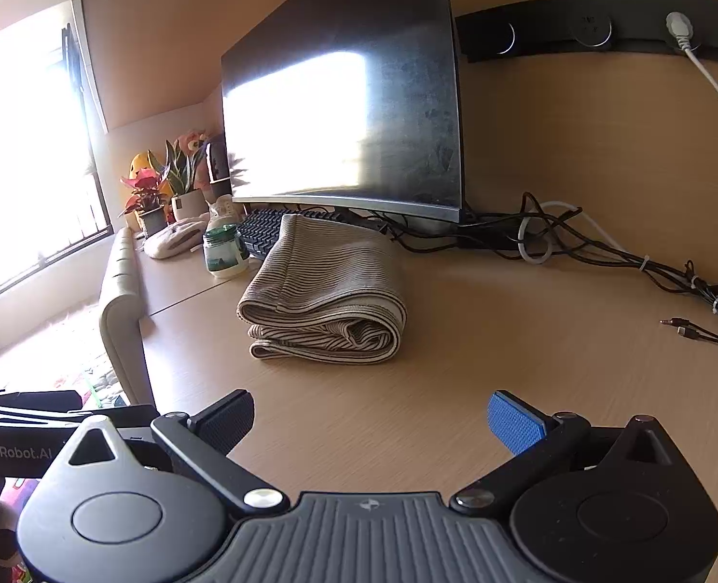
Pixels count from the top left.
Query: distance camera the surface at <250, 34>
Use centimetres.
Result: Approximately 64.7 cm
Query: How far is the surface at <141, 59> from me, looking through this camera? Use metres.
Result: Approximately 0.670 m
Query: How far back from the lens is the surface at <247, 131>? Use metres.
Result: Approximately 0.735 m
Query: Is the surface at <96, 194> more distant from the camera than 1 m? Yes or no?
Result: Yes
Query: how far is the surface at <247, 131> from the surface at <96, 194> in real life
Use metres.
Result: Approximately 1.474 m
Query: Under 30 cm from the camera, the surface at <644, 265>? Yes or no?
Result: No
